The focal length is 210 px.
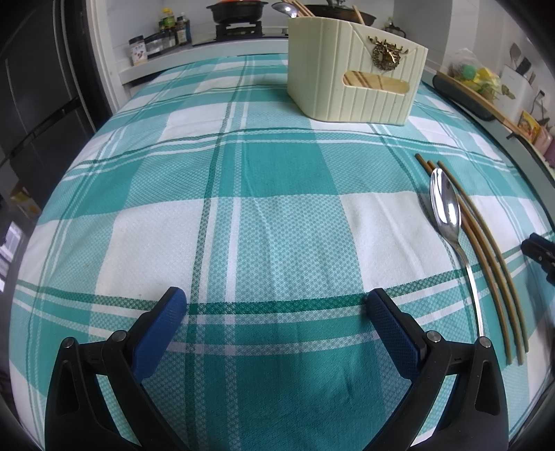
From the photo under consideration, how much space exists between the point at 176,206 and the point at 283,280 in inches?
3.67

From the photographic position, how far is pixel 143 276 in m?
0.112

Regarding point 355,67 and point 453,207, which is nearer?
point 453,207

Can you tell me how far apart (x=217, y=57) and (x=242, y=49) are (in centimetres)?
7.9

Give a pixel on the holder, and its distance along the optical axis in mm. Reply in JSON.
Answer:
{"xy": [353, 73], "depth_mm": 168}

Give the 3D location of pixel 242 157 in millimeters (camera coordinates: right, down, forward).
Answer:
(-29, -62, 175)

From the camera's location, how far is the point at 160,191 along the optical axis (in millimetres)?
153

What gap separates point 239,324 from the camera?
3.93 inches

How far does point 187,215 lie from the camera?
13.9cm

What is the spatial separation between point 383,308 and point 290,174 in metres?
0.117

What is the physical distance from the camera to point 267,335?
9.7 cm

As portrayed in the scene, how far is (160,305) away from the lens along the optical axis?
84 millimetres

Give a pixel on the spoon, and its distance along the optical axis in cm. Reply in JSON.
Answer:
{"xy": [447, 222], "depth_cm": 12.5}

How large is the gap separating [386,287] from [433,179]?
0.099m

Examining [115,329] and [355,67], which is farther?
[355,67]

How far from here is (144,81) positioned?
1.564ft

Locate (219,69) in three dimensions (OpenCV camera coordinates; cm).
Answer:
(-13.3, -37.5, 38.8)

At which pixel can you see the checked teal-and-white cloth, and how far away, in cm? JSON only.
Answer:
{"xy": [277, 222], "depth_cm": 13.6}

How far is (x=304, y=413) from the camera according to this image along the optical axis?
0.239 feet

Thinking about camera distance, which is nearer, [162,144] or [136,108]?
[162,144]
